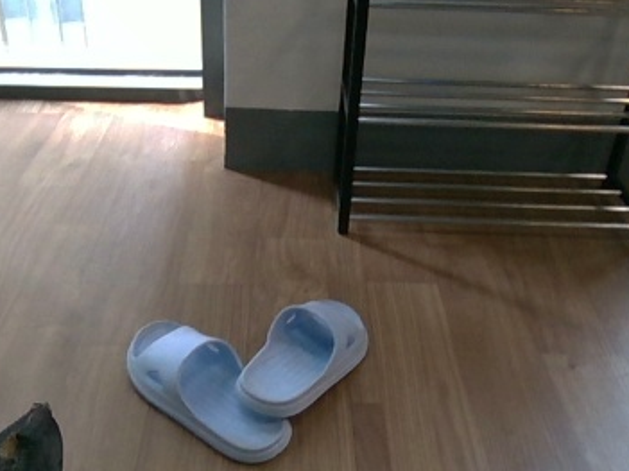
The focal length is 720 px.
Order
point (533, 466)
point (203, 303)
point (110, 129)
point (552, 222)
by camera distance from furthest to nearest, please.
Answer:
point (110, 129)
point (552, 222)
point (203, 303)
point (533, 466)

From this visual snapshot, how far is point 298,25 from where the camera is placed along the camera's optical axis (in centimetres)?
122.6

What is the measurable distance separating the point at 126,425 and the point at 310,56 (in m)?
0.74

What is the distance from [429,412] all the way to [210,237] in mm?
476

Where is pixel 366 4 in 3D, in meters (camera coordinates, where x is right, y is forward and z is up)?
(0.073, 1.048, 0.329)

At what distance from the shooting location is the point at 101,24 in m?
1.75

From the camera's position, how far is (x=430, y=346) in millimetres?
896

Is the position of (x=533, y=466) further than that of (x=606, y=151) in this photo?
No

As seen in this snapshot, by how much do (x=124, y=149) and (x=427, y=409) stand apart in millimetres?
865

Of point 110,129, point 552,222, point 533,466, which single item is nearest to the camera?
point 533,466

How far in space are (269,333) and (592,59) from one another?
790 mm

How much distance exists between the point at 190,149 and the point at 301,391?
761 millimetres

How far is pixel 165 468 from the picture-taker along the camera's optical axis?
71.9 centimetres

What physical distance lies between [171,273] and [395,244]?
0.34 m

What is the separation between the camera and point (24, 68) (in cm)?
176.1

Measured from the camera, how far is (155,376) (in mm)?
792

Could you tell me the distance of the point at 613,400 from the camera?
82.4 cm

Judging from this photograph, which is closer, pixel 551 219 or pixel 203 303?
pixel 203 303

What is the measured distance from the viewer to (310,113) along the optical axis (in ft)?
4.27

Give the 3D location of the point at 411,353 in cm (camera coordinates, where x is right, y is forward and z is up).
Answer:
(11.9, 88.5, -14.7)

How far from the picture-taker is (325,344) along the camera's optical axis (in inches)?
32.64

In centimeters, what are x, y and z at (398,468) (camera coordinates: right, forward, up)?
(8.7, 73.1, -24.1)

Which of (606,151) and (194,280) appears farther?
(606,151)
